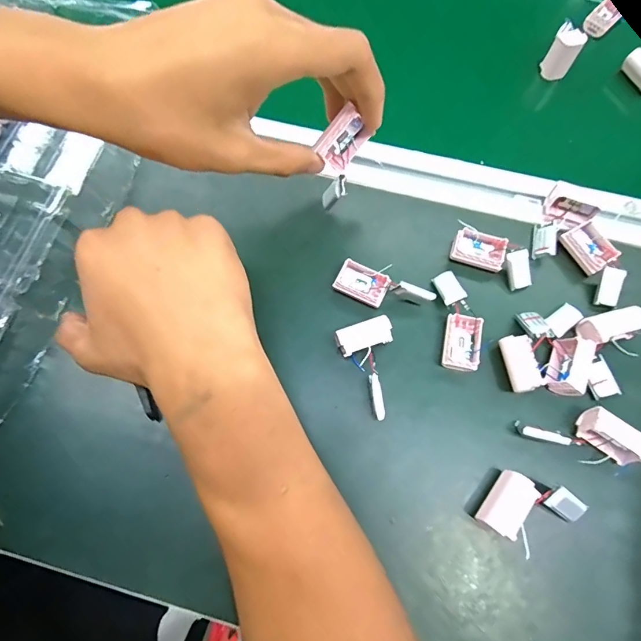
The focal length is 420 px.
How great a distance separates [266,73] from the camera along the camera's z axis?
0.186m

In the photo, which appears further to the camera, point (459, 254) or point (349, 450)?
point (459, 254)

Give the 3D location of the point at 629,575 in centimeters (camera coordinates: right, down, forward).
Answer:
(17.9, 14.8, 24.5)

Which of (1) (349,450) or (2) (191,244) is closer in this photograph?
(2) (191,244)

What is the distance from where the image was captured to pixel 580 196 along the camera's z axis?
301 mm

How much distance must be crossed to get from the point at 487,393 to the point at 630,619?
140 millimetres

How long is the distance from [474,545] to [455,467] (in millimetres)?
44

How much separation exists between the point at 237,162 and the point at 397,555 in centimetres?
23.7

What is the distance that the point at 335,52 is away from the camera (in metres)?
0.191

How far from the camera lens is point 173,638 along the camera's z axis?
14.82 inches

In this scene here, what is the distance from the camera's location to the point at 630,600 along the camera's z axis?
23.9 cm

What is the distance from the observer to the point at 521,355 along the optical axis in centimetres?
26.0

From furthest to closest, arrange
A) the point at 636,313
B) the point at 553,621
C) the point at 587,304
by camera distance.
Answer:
the point at 587,304 > the point at 636,313 > the point at 553,621

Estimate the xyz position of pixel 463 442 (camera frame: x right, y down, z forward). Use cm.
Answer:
(9.0, 7.7, 26.5)

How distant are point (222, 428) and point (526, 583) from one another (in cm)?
19.9

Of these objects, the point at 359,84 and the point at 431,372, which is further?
the point at 431,372

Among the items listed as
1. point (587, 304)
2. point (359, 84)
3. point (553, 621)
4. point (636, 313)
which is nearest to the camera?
point (359, 84)

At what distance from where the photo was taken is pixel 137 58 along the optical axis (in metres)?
0.177

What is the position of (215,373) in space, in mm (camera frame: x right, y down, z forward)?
(-46, 23, 186)

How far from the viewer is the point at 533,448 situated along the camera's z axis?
0.265 m

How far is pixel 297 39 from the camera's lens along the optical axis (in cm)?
18.0

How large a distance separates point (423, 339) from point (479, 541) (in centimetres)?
12.4

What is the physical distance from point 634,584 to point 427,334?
183 mm
